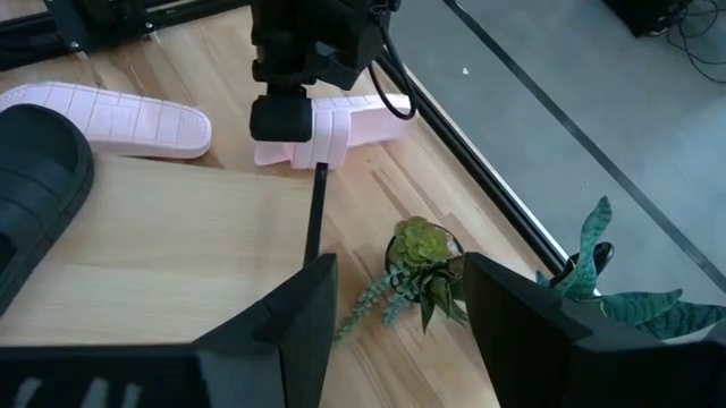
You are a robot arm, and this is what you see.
Q1. Camera-to-surface at 327,380 range?
A1. 0.43 m.

Q2. Camera-to-surface at 182,109 range?
A2. 0.51 m.

Q3. Camera-to-surface at 499,142 range?
A3. 1.81 m.

Q4. Camera-to-surface at 415,81 range?
A4. 0.65 m.

Q5. Camera-to-surface at 554,390 range?
A5. 0.06 m.

Q6. Camera-to-surface at 401,17 range?
A6. 2.09 m.

Q7. Checking: how far is the surface at 293,306 from my camera right now?
A7. 0.07 m.

